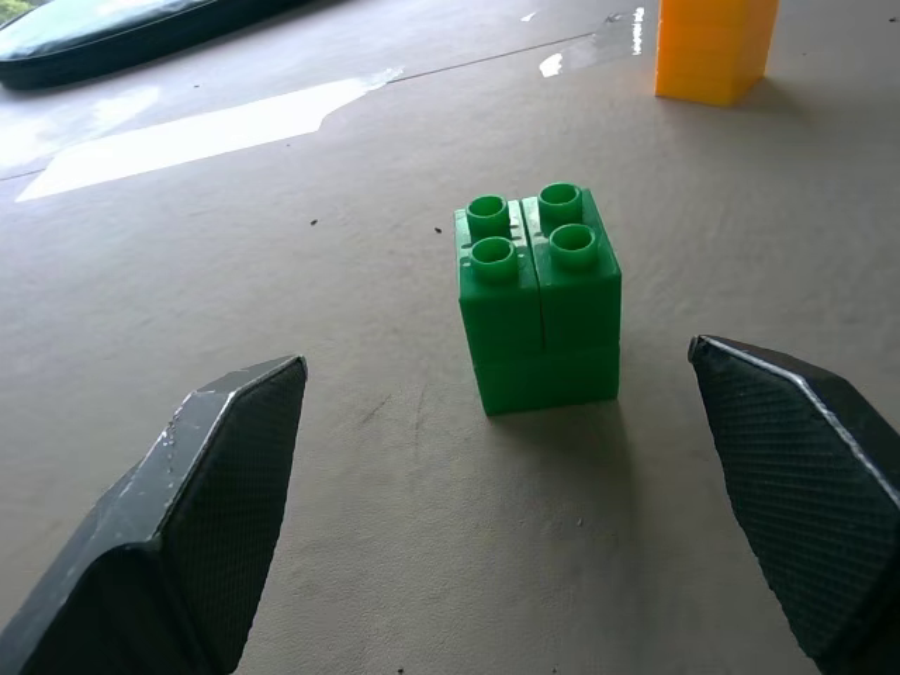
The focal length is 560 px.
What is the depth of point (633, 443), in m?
0.123
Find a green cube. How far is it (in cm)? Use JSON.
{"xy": [539, 298], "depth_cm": 11.3}
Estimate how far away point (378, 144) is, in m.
0.260
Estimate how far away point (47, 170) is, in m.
0.336
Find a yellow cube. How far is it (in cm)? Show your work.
Position in the image: (713, 48)
Endpoints: (657, 47), (768, 54)
Apparent size = sqrt((768 - 657)^2 + (54 - 47)^2) = 111 px
Actual size: about 4.4 cm
Distance = focal length * actual size / apparent size = 560 * 4.4 / 111 = 22.2 cm
